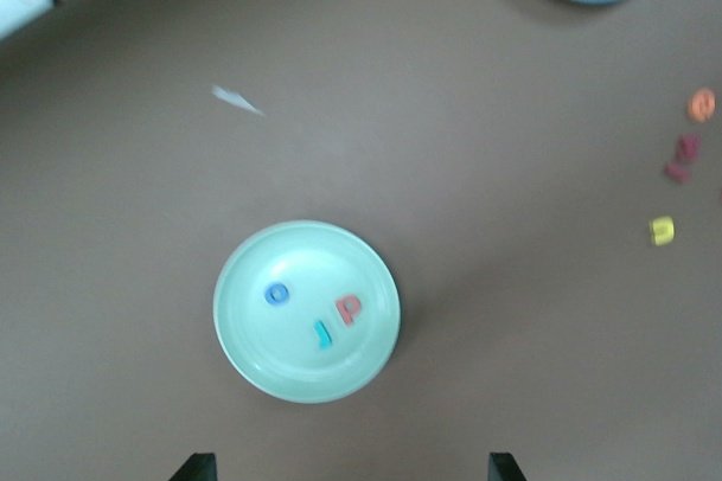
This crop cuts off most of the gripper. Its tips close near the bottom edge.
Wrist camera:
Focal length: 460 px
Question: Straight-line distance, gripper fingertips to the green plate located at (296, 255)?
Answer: Roughly 36.0 centimeters.

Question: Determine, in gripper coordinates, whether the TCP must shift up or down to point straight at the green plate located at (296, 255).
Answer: Up.

